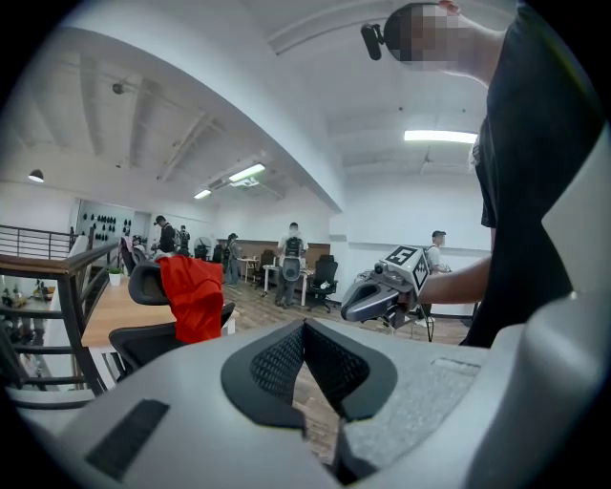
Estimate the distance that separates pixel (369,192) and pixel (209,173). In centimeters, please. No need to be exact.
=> I get 458 cm.
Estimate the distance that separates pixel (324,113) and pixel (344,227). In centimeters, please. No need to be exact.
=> I get 228 cm.
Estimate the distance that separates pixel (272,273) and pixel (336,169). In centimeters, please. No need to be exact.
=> I get 314 cm.
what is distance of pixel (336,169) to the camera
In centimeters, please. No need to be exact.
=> The camera is 263 cm from pixel (336,169).
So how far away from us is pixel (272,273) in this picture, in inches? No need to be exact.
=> It's about 160 in away.
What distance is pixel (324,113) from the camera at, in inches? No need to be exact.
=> Looks like 70 in.
